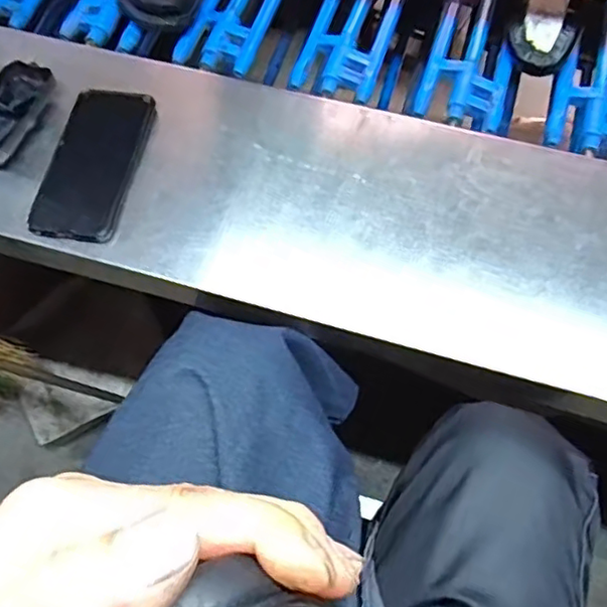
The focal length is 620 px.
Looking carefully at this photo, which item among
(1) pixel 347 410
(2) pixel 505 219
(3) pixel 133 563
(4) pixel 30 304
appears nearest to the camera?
(3) pixel 133 563

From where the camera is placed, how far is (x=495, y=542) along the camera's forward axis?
421 mm

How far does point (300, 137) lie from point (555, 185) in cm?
25.1

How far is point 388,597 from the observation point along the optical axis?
1.491 ft

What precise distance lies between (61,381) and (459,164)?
1031 mm

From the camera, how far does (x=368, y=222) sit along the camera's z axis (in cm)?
56.1

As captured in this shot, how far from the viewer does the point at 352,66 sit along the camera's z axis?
690mm

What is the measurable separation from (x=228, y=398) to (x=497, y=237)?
0.28 metres

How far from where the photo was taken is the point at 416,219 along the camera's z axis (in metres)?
0.56

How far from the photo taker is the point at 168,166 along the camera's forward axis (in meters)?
0.60

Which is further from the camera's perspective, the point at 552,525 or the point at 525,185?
the point at 525,185

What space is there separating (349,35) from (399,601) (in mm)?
582

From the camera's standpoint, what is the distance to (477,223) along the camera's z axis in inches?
21.73

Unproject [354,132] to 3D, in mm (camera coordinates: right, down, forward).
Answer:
(51, -171, 603)

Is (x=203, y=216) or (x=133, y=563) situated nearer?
(x=133, y=563)

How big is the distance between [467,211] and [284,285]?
0.18 meters

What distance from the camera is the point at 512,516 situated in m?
0.43

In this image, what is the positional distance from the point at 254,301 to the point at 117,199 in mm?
167

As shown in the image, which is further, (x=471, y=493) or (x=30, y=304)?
(x=30, y=304)

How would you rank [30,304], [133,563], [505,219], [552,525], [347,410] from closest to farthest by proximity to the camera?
[133,563], [552,525], [505,219], [347,410], [30,304]

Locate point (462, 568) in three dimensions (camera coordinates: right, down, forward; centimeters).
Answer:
(10.6, 17.5, 41.4)

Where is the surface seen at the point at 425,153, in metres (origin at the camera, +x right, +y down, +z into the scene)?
(0.118, -0.146, 0.583)

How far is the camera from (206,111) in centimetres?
62.9
